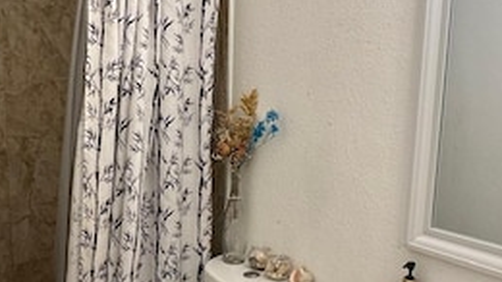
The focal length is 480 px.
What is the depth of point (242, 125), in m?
1.663
